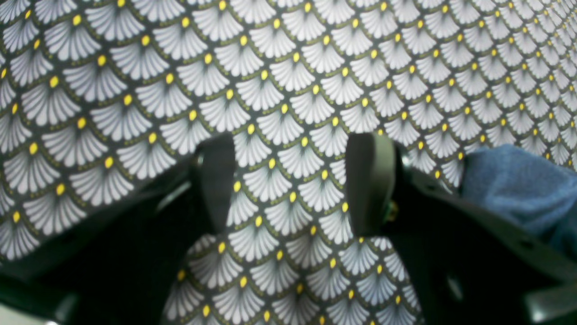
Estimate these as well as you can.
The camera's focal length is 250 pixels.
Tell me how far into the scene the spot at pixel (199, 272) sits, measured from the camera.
15.6 centimeters
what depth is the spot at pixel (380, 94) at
19.2 centimeters
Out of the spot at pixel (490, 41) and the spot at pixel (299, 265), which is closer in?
the spot at pixel (299, 265)
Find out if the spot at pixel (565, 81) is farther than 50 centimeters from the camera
no
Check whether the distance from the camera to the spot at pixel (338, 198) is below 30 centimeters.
yes
